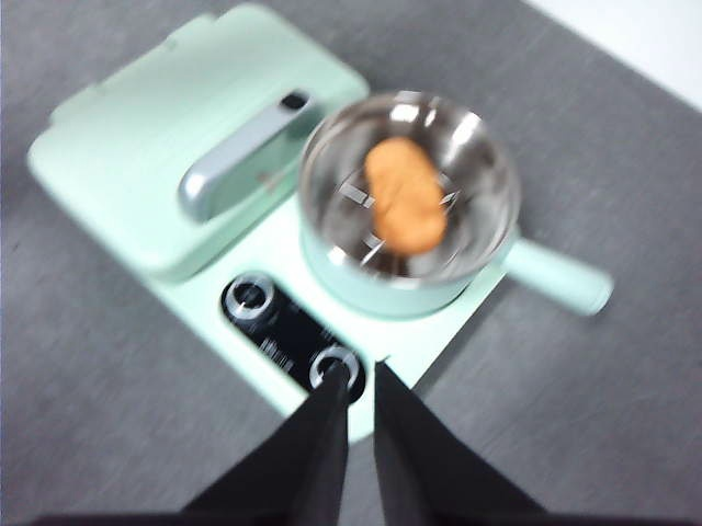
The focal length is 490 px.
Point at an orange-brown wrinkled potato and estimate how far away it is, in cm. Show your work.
Pixel: (405, 207)
Edge pixels: (394, 137), (416, 254)
Apparent size = √((416 − 394)² + (254 − 137)²) = 119 px
Actual size ≈ 9.1 cm
Depth = focal length × actual size ÷ apparent size = 490 × 9.1 ÷ 119 = 37.5 cm
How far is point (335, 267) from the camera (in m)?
0.343
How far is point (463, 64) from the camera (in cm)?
59.0
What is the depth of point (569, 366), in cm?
45.1
